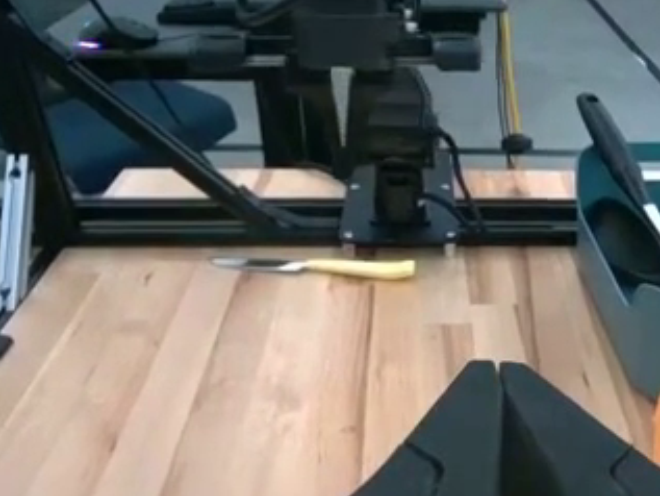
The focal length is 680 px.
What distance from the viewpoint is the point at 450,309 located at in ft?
2.075

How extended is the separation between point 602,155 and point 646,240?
93 mm

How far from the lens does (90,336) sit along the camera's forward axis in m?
0.643

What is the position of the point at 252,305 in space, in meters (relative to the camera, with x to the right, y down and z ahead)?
(-0.070, 0.055, 0.662)

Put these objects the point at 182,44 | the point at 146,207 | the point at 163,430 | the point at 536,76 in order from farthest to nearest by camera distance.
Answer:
the point at 536,76 > the point at 182,44 > the point at 146,207 > the point at 163,430

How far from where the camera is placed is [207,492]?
484 mm

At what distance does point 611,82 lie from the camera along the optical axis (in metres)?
3.571

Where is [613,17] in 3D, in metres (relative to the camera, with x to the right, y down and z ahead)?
(2.046, -1.668, 4.666)

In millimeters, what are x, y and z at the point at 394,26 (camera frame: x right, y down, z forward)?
(40, -132, 407)

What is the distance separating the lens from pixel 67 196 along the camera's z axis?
75.8 cm

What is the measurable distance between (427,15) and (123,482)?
0.829 meters

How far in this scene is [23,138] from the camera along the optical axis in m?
0.707

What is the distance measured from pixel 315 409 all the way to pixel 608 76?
11.958 feet

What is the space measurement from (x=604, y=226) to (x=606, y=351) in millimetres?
139

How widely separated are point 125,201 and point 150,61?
41.9 cm

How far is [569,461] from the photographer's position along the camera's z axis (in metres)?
0.067

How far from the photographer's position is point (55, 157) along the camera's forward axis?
73.4 cm

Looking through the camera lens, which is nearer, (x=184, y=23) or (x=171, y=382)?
(x=171, y=382)

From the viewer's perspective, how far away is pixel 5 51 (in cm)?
65.9

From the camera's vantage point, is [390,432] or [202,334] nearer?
[390,432]

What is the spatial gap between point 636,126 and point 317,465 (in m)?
3.071

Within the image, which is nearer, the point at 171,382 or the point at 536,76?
the point at 171,382

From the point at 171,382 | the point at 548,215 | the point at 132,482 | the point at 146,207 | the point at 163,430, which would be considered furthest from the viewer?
the point at 146,207
